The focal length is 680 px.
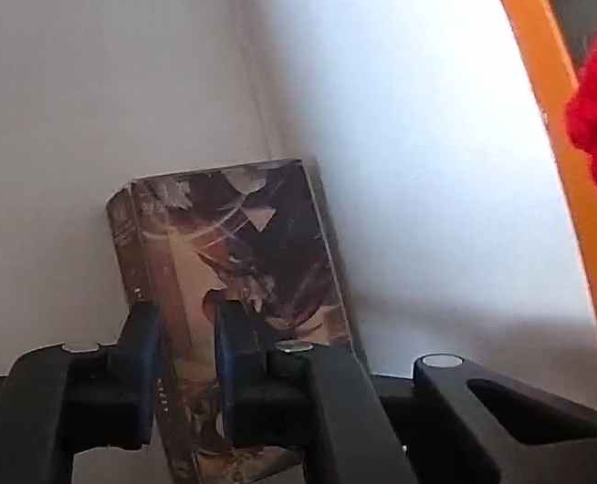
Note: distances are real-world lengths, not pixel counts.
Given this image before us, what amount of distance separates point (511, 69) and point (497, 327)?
7.5 cm

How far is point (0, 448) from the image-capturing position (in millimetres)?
70

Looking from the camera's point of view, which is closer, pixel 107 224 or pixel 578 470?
pixel 578 470

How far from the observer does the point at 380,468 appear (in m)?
0.07

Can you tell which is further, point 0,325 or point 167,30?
point 167,30

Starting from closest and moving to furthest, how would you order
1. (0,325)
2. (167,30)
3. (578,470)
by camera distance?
(578,470), (0,325), (167,30)

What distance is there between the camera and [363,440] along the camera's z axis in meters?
0.08

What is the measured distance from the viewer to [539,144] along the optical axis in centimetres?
17.2

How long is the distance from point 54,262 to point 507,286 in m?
0.13

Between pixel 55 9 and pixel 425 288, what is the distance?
15.3 cm

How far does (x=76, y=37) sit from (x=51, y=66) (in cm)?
1.4

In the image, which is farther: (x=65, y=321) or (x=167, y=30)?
(x=167, y=30)

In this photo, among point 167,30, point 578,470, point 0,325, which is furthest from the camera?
point 167,30

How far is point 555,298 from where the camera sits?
17.9 centimetres

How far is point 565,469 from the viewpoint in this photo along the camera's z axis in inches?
2.75

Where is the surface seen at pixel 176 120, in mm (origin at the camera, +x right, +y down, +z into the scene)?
(-41, -41, 224)

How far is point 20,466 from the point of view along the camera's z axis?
68 mm

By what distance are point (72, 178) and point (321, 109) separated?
0.09m

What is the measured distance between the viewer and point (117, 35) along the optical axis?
0.714ft

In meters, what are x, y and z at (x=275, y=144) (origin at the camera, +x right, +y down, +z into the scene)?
(-0.008, -0.036, 0.248)

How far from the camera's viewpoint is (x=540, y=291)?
0.598 ft

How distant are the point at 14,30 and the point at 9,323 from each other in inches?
3.69

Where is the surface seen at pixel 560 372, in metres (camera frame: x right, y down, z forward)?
(0.074, 0.038, 0.181)
